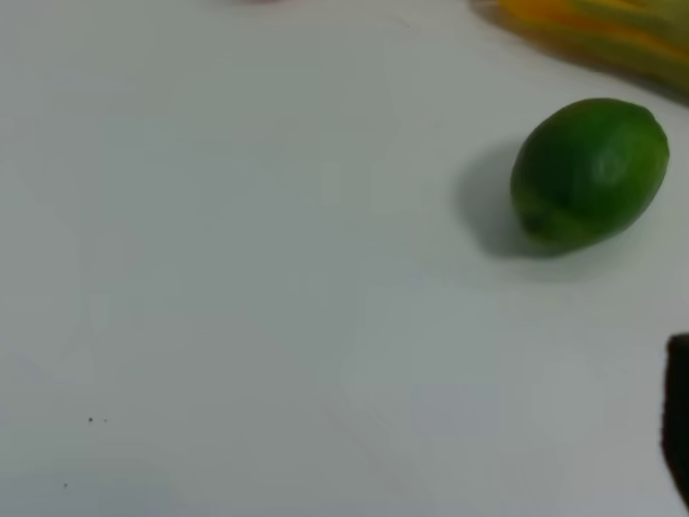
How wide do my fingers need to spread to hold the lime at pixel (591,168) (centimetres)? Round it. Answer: 8 centimeters
